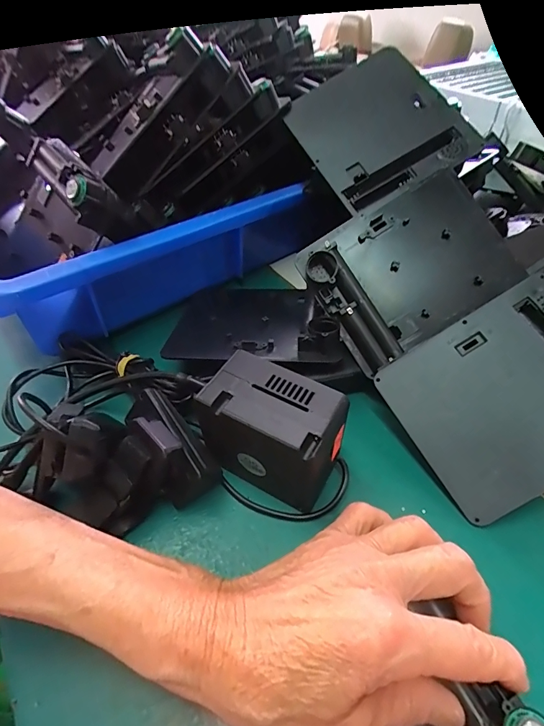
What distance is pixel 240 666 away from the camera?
158 millimetres

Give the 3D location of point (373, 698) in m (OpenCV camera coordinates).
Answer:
(0.041, 0.135, 0.162)

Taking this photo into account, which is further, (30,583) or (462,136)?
(462,136)

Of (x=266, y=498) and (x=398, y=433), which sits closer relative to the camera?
(x=266, y=498)

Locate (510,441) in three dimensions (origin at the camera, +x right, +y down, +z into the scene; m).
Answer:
(0.147, 0.048, 0.248)

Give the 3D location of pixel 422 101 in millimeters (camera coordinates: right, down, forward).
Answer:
(120, -208, 321)

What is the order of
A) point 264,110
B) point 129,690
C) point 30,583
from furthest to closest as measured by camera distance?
point 264,110, point 129,690, point 30,583

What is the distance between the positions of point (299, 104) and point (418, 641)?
37.7 cm

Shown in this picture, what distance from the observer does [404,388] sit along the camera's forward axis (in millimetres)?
271

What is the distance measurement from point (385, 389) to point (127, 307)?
216mm

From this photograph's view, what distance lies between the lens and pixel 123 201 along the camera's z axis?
0.294 m

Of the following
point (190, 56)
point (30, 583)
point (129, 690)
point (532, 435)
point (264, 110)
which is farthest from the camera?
point (264, 110)

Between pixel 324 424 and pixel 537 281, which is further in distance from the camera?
pixel 537 281

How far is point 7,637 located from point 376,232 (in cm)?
32.1

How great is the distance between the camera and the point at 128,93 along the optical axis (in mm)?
371

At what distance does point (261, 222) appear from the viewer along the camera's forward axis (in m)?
0.364

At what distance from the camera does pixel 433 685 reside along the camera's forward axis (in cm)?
17.3

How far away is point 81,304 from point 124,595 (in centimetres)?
21.0

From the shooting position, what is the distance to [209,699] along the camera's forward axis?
157 mm

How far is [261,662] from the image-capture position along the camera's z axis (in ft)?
0.515

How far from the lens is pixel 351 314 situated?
28.4 cm

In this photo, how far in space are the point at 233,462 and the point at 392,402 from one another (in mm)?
115

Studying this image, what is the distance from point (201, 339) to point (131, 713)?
218 millimetres
